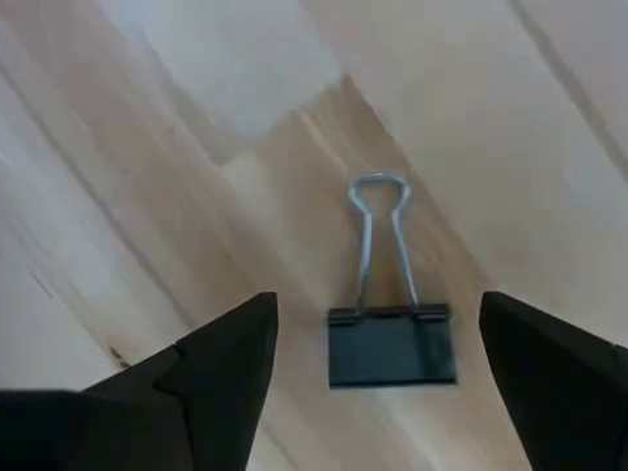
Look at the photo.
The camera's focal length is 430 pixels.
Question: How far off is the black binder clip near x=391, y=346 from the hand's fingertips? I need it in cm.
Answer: 1.1 cm.

